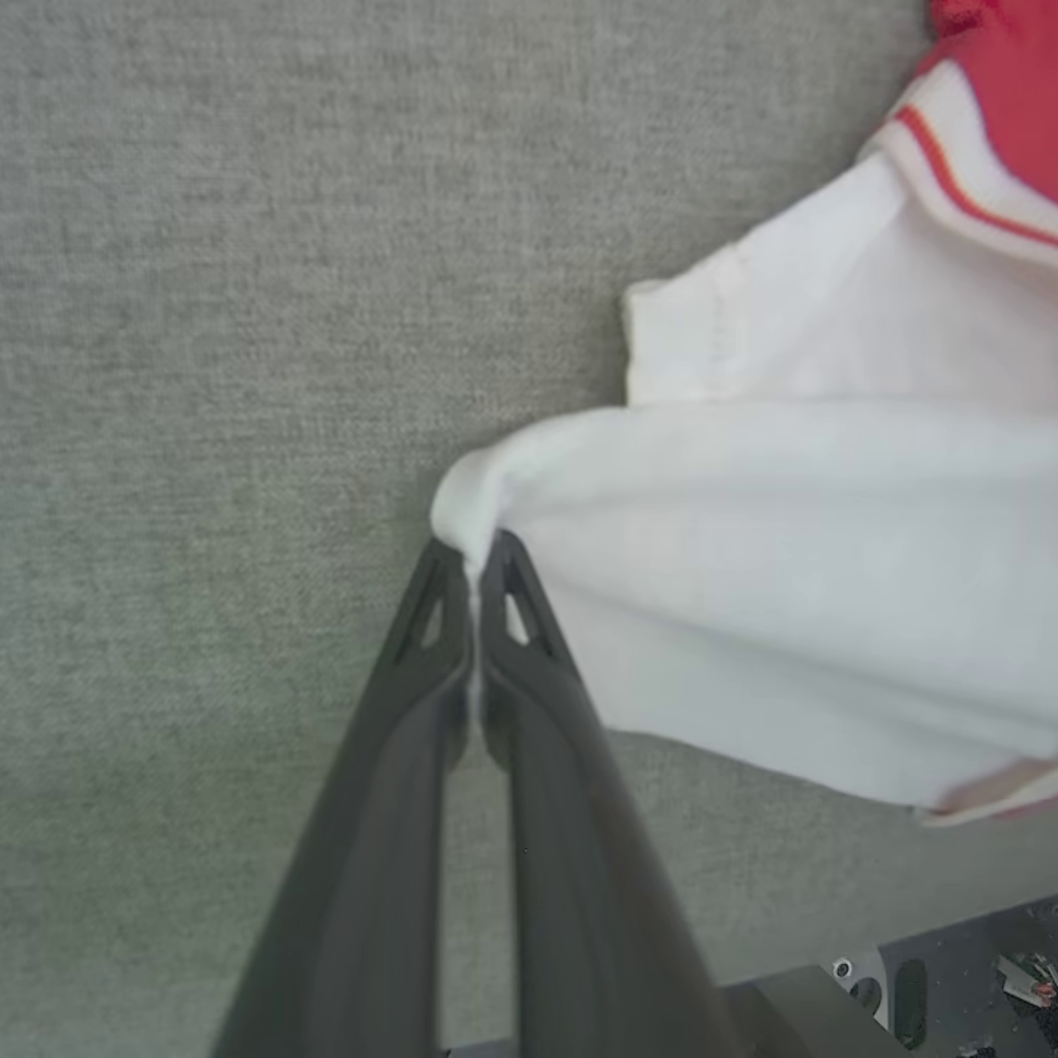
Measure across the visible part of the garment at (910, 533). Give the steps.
Physical size ≈ 12.5 cm
Edge pixels: (910, 88), (910, 803)
Apparent size = 803 - 88 = 715 px
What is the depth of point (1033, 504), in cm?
11.3
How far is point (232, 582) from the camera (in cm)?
10.6
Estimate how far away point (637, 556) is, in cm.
11.0
